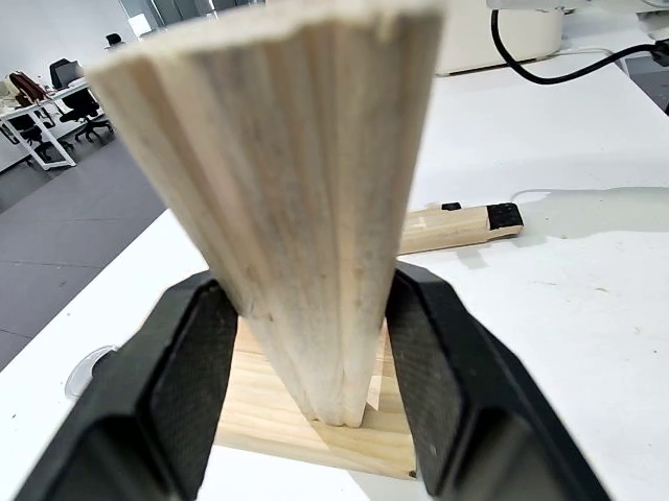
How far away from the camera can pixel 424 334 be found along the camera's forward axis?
6.3 cm

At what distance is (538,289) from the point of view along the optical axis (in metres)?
0.253

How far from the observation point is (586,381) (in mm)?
194

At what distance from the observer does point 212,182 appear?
5.7 cm

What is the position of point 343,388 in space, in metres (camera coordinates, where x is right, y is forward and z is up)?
(0.003, 0.125, -0.049)

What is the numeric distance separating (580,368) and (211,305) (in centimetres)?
23.2

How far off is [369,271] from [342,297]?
1.0 cm

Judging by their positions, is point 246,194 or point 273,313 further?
point 273,313

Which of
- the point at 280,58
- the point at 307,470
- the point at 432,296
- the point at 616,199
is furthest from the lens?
the point at 616,199

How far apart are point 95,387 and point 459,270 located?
282mm

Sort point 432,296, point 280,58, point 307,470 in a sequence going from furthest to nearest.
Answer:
point 307,470, point 432,296, point 280,58

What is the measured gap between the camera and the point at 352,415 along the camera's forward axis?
0.160 metres

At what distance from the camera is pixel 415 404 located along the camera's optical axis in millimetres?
68

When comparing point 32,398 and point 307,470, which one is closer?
point 307,470

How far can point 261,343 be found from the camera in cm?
9.7

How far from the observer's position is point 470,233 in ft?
0.955

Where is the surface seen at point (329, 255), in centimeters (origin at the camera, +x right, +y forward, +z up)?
(-0.1, 6.5, 0.2)

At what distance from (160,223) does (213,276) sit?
0.562 meters

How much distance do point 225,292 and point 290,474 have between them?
6.30 inches

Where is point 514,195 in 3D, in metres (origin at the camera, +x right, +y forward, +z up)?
(0.198, 0.349, 0.078)

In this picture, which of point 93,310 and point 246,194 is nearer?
point 246,194

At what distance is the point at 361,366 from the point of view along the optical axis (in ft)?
0.357

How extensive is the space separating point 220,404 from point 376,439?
0.135 metres
